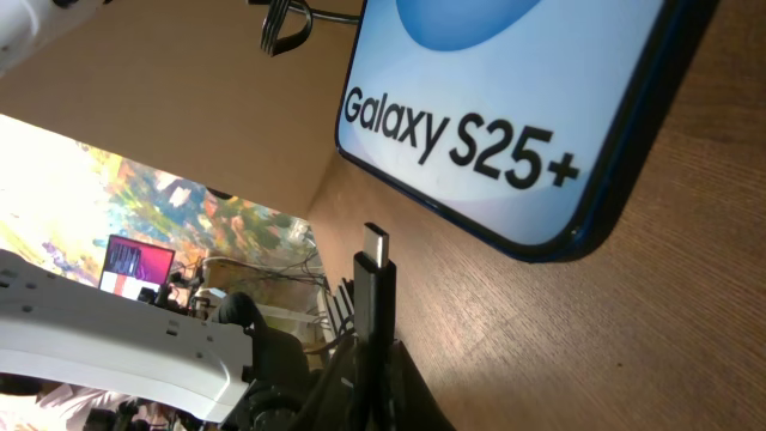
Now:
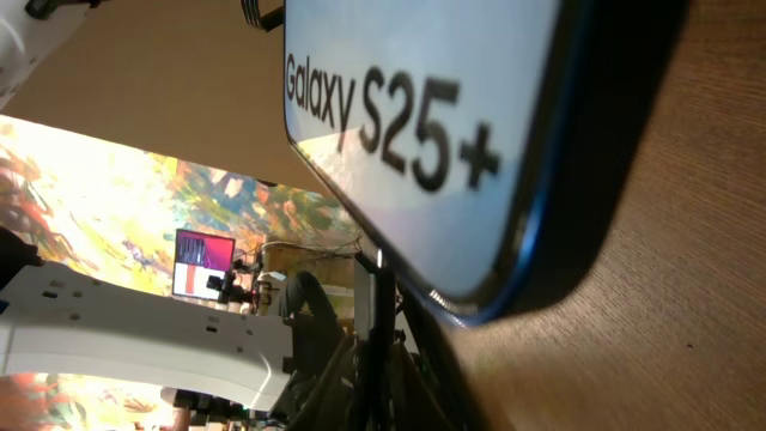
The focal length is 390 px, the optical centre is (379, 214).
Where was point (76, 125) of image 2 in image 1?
[21, 111]
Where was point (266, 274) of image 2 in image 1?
[205, 290]
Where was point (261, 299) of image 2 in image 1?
[197, 316]
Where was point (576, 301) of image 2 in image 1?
[525, 324]
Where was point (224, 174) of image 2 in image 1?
[172, 181]
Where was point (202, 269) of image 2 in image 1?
[134, 280]
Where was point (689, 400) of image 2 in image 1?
[617, 412]
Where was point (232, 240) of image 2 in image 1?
[172, 251]
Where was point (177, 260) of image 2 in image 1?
[106, 268]
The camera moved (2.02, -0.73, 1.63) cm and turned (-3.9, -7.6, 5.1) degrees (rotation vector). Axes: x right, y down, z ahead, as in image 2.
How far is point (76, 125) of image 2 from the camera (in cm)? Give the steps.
Match in image 1: (21, 111)
Lens distortion: small
Without the rotation = (21, 111) rotated by (3.9, 7.6, -5.1) degrees = (94, 122)
Disparity in x = 94 - 76 = 18 px
Pixels from centre = 94 - 379 = -285 px
Depth = (focal length * move right - pixels from centre * move ahead) / disparity = (390 * 2.02 - (-285) * 1.63) / 18 = (787.8 - (-464.55)) / 18 = 1252.35 / 18 = 69.6 cm
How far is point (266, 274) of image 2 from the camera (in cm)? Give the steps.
Match in image 1: (205, 290)
Lens distortion: small
Without the rotation = (205, 290) rotated by (3.9, 7.6, -5.1) degrees = (271, 272)
Disparity in x = 271 - 266 = 5 px, too small to triangulate
Estimated depth ≈ 242.8 cm
